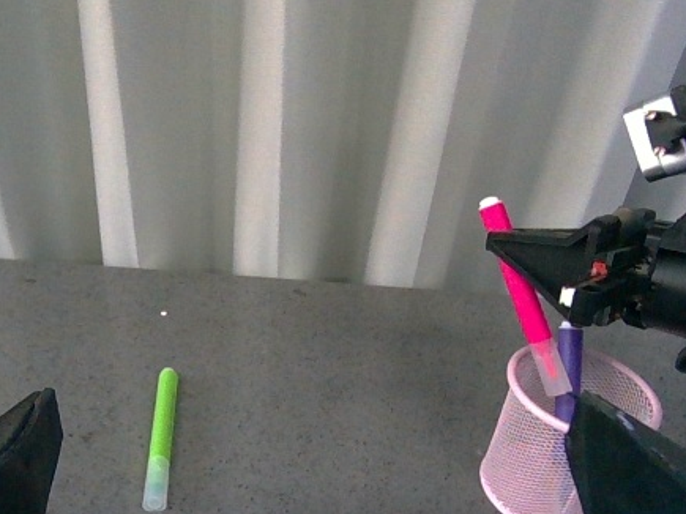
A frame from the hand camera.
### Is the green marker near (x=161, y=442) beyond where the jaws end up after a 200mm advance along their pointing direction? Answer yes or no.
Yes

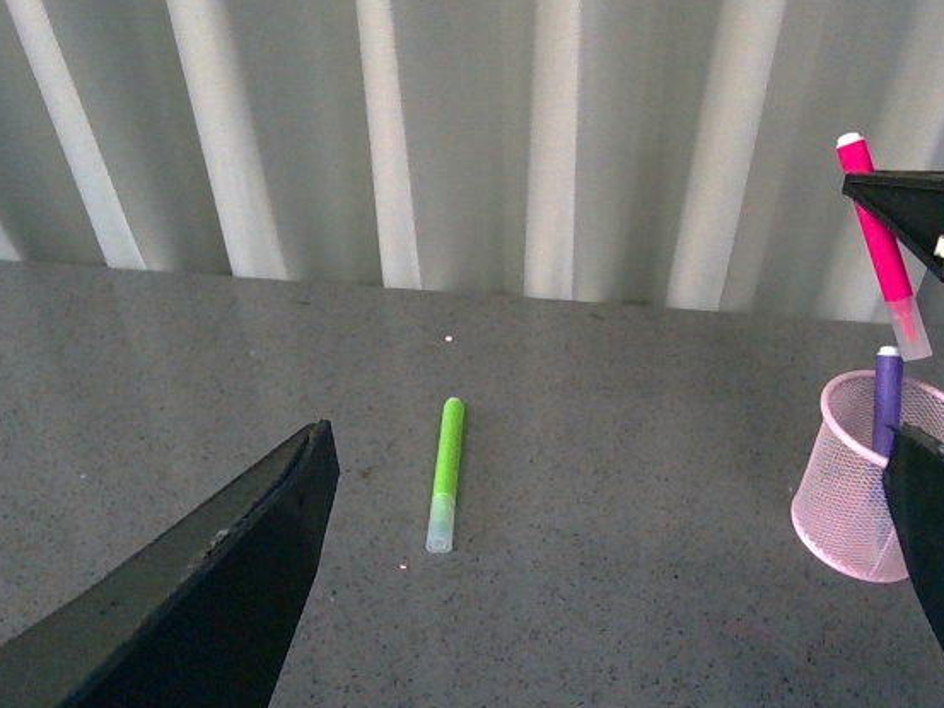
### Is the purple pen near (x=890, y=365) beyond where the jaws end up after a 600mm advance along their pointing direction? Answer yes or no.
No

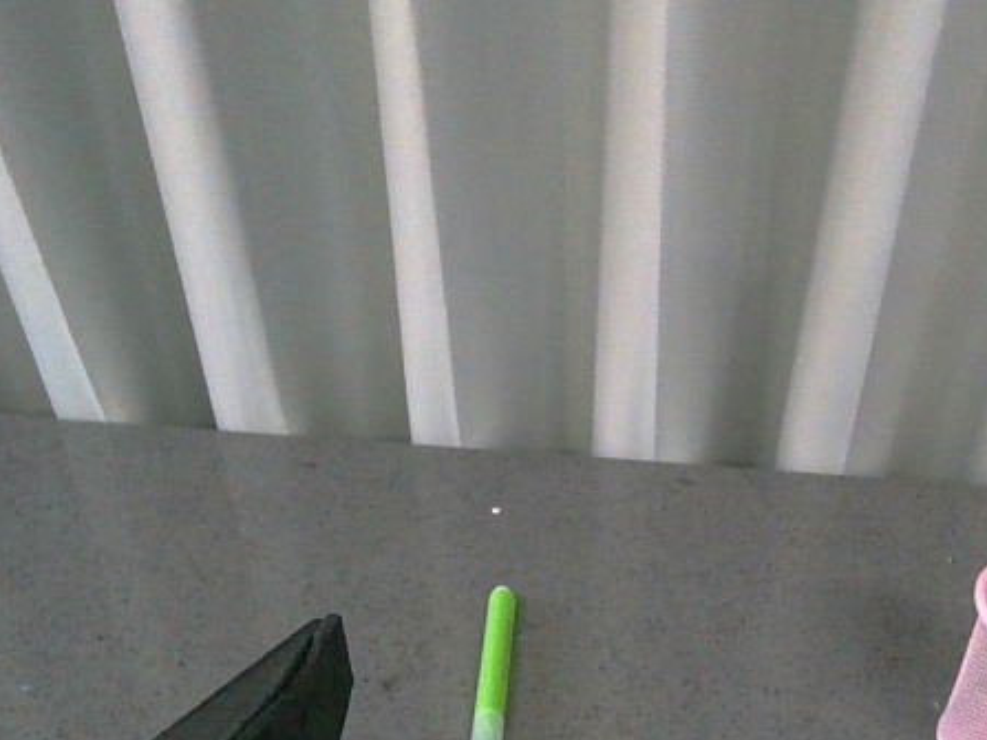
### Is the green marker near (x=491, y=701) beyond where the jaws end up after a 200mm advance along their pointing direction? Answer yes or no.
Yes

